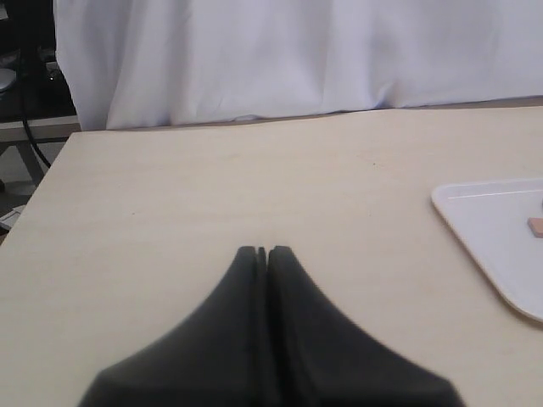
(1) What's the spatial distance between the spot at (45, 309) and the spot at (439, 322), in centimeters?
Solution: Approx. 32.3cm.
(2) How much farther off is the spot at (461, 103) than the spot at (297, 302), in centimeters?
Solution: Approx. 62.3cm.
(3) Based on this photo, what's the distance between the spot at (431, 199) and the spot at (256, 293), in centimeters?
Solution: Approx. 42.4cm.
(4) For the spot at (431, 199) and the spot at (256, 293), which is farther from the camera?
Solution: The spot at (431, 199).
